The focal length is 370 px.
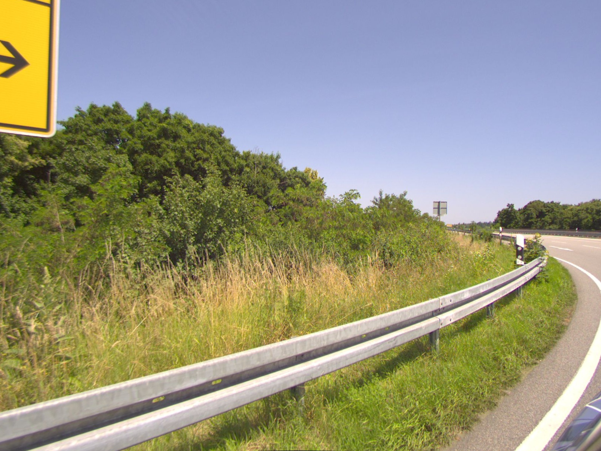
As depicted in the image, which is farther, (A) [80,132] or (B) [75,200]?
(A) [80,132]

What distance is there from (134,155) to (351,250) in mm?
30916

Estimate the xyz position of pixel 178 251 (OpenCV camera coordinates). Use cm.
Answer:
(-251, 51, 768)

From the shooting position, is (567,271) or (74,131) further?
(74,131)

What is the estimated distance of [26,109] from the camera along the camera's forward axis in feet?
9.81

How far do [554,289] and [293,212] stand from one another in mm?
7040

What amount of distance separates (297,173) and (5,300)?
3678 cm

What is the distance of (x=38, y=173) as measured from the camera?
45.3 meters

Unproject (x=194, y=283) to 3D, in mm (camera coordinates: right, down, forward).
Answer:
(-2459, 1300, 8676)

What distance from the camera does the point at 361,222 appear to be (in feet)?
37.3

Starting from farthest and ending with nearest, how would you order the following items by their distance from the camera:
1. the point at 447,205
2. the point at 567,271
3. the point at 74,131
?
the point at 447,205, the point at 74,131, the point at 567,271

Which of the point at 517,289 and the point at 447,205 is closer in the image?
the point at 517,289

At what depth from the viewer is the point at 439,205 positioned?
5118 cm

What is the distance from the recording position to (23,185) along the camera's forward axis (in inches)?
1449

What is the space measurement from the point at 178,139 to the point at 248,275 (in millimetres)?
26649

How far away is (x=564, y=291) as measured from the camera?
810 cm

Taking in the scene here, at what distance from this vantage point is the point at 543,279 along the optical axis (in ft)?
27.8

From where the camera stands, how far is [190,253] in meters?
7.24

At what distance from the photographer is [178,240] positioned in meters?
7.45

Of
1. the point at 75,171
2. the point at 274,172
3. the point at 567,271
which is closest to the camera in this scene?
the point at 567,271

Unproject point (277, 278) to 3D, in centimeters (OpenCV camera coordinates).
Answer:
(-51, 113, 827)

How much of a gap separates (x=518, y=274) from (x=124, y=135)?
31462 millimetres

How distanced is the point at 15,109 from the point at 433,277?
8.91m
